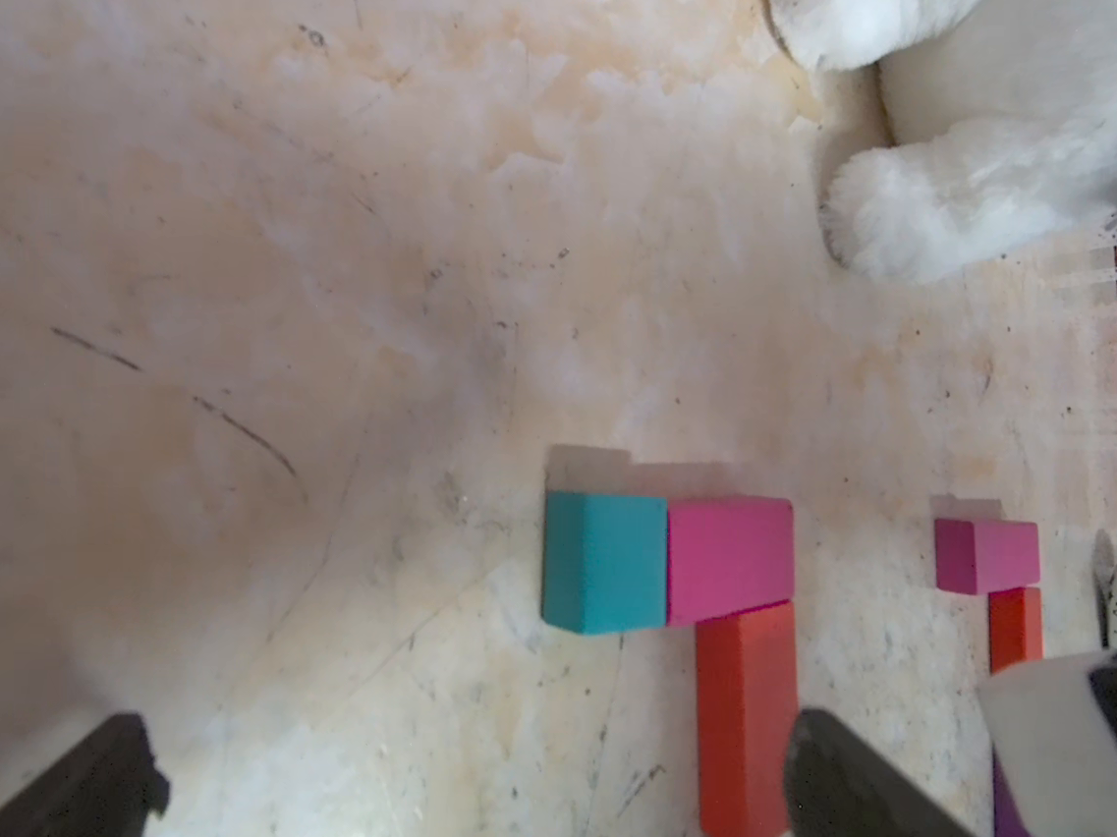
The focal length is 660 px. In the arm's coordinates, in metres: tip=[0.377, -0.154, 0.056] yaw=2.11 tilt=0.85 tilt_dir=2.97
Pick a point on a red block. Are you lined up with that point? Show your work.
Red block: pixel (745, 646)
Spot straight below the gripper: (333, 676)
Error right in the image ≈ 0.118 m
Error up in the image ≈ -0.009 m (measured parallel to the ground, though from here the point appears above the landing spot)
Image right, in the arm's axes = (cos(yaw), sin(yaw)) = (cos(2.11), sin(2.11)) = (-0.513, 0.858)
Image up, in the arm's axes = (-sin(yaw), cos(yaw)) = (-0.858, -0.513)
Move = error right * image right + error up * image up = 0.118 * (-0.513, 0.858) + (-0.009) * (-0.858, -0.513) = (-0.053, 0.106) m
Target = tip + move = (0.377, -0.154) + (-0.053, 0.106) = (0.324, -0.048) m
Length of the move = sqrt((-0.053)^2 + 0.106^2) = 0.119 m
Lined up (within 0.02 m)? 0.119 >= 0.02, so no
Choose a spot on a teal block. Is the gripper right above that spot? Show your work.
Teal block: pixel (607, 532)
Spot straight below the gripper: (333, 676)
Error right in the image ≈ 0.062 m
Error up in the image ≈ 0.024 m
Image right, in the arm's axes = (cos(yaw), sin(yaw)) = (cos(2.11), sin(2.11)) = (-0.513, 0.858)
Image up, in the arm's axes = (-sin(yaw), cos(yaw)) = (-0.858, -0.513)
Move = error right * image right + error up * image up = 0.062 * (-0.513, 0.858) + 0.024 * (-0.858, -0.513) = (-0.052, 0.041) m
Target = tip + move = (0.377, -0.154) + (-0.052, 0.041) = (0.325, -0.113) m
Length of the move = sqrt((-0.052)^2 + 0.041^2) = 0.066 m
Lined up (within 0.02 m)? 0.066 >= 0.02, so no
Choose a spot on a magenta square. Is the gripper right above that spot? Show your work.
Magenta square: pixel (732, 536)
Spot straight below the gripper: (333, 676)
Error right in the image ≈ 0.112 m
Error up in the image ≈ 0.019 m
Image right, in the arm's axes = (cos(yaw), sin(yaw)) = (cos(2.11), sin(2.11)) = (-0.513, 0.858)
Image up, in the arm's axes = (-sin(yaw), cos(yaw)) = (-0.858, -0.513)
Move = error right * image right + error up * image up = 0.112 * (-0.513, 0.858) + 0.019 * (-0.858, -0.513) = (-0.074, 0.086) m
Target = tip + move = (0.377, -0.154) + (-0.074, 0.086) = (0.303, -0.068) m
Length of the move = sqrt((-0.074)^2 + 0.086^2) = 0.113 m
Lined up (within 0.02 m)? 0.113 >= 0.02, so no
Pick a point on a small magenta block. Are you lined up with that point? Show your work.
Small magenta block: pixel (987, 561)
Spot straight below the gripper: (333, 676)
Error right in the image ≈ 0.309 m
Error up in the image ≈ -0.002 m
Image right, in the arm's axes = (cos(yaw), sin(yaw)) = (cos(2.11), sin(2.11)) = (-0.513, 0.858)
Image up, in the arm's axes = (-sin(yaw), cos(yaw)) = (-0.858, -0.513)
Move = error right * image right + error up * image up = 0.309 * (-0.513, 0.858) + (-0.002) * (-0.858, -0.513) = (-0.157, 0.266) m
Target = tip + move = (0.377, -0.154) + (-0.157, 0.266) = (0.220, 0.112) m
Length of the move = sqrt((-0.157)^2 + 0.266^2) = 0.309 m
Lined up (within 0.02 m)? 0.309 >= 0.02, so no
